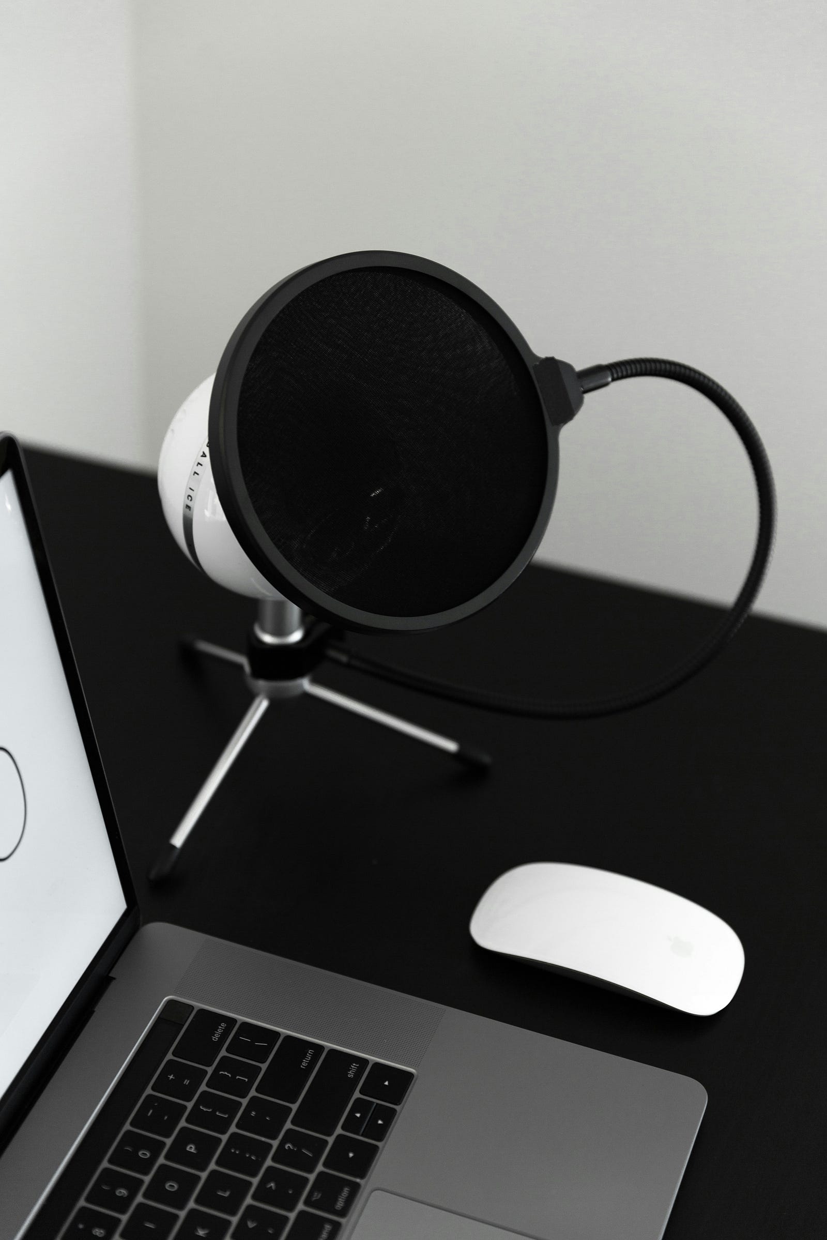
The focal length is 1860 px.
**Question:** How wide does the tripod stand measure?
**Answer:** Roughly 5.2 in.

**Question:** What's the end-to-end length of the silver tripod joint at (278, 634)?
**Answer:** Roughly 1.7 in.

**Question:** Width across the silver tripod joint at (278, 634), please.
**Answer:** Roughly 0.7 in.

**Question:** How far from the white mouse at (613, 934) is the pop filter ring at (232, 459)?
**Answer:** Roughly 10.1 in.

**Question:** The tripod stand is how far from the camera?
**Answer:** Roughly 32.6 in.

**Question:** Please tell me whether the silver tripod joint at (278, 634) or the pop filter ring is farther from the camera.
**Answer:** The silver tripod joint.

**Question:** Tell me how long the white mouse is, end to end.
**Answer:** Roughly 4.3 in.

